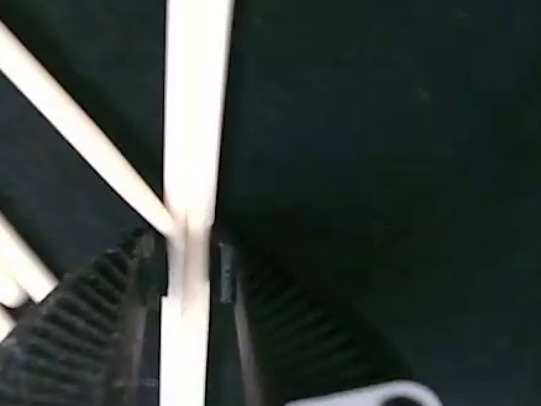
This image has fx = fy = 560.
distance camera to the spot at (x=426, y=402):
8.1 centimeters
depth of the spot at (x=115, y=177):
11.4 centimeters
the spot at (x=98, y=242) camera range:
12.1 centimeters
